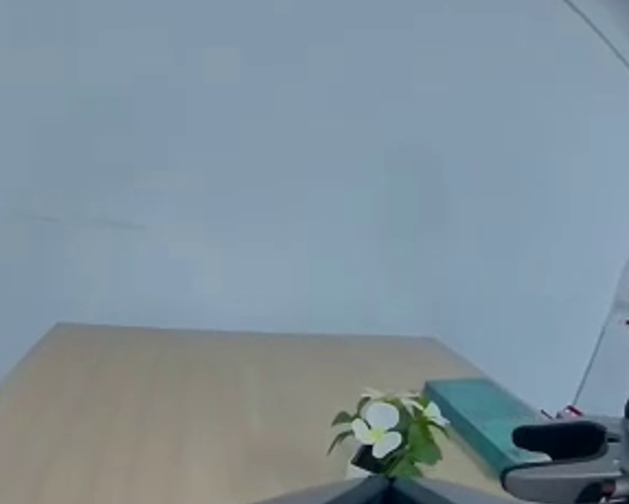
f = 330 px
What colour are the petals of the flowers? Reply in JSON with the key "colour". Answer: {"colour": "white"}
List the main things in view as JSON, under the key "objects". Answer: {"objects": ["table", "flowering plant", "green box-like object", "wall", "grey and black mechanical part", "gripper"]}
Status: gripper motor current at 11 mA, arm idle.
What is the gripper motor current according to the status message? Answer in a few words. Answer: 11 mA
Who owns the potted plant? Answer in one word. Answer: Unknown
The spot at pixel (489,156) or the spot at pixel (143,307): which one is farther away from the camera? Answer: spot at pixel (489,156)
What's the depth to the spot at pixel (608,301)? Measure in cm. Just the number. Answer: 129.3
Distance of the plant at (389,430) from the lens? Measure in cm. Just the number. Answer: 28.3
